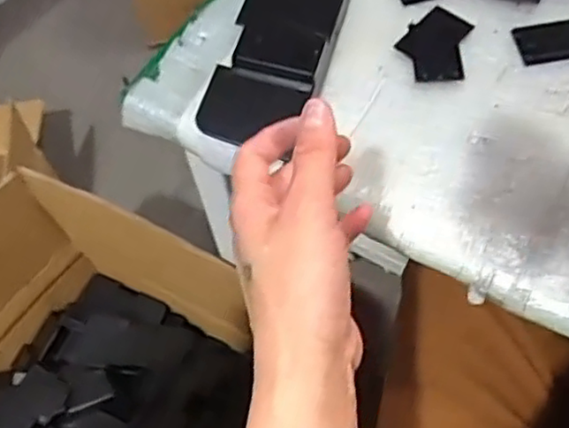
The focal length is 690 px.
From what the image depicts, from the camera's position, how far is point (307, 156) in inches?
11.72

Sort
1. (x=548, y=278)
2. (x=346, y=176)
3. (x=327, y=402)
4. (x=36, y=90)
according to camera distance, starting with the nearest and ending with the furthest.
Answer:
(x=327, y=402) → (x=346, y=176) → (x=548, y=278) → (x=36, y=90)

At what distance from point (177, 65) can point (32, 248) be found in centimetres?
59.0

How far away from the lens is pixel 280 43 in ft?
1.569

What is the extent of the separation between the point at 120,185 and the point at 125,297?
0.347 meters

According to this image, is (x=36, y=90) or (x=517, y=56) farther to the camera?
(x=36, y=90)

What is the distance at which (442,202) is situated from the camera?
44.9 cm

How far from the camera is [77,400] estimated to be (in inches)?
39.56

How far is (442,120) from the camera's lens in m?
0.485

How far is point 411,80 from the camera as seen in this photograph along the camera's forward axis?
50.0 cm

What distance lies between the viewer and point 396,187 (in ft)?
1.505

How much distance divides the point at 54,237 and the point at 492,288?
2.559ft

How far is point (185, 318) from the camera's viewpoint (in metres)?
1.122

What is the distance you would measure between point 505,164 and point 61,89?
143.6 centimetres

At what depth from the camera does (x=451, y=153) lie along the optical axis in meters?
0.469

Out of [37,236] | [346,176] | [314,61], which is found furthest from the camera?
[37,236]

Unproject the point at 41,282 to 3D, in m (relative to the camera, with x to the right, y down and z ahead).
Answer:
(-0.370, 0.105, 1.070)

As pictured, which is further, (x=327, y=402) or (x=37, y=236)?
(x=37, y=236)

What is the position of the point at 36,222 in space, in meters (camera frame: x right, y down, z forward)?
(-0.354, 0.012, 1.005)

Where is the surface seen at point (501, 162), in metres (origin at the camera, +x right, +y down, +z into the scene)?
(0.148, -0.035, 0.462)

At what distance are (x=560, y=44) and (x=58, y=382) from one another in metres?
0.830

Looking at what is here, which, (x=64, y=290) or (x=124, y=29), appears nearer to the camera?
(x=64, y=290)

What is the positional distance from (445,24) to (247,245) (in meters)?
0.307
